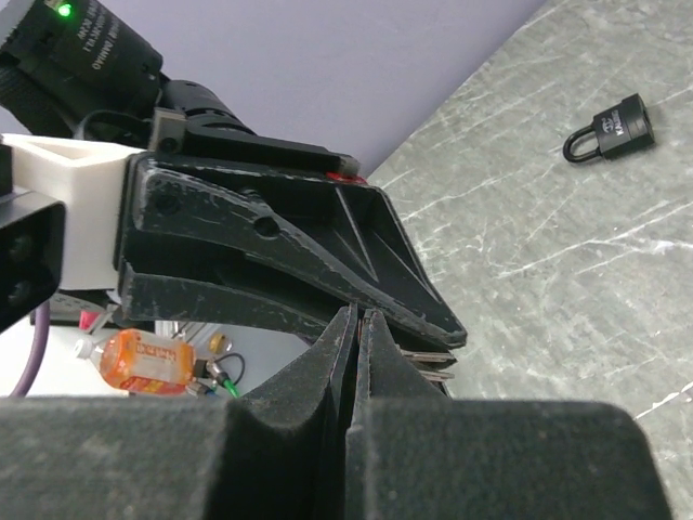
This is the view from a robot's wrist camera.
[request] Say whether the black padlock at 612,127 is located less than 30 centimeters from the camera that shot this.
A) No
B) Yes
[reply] A
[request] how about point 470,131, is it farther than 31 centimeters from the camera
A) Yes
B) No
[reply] A
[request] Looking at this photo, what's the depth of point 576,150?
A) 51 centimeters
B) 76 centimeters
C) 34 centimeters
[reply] A
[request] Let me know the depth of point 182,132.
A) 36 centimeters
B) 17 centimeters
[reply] B
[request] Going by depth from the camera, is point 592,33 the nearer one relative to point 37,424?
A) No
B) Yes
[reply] A
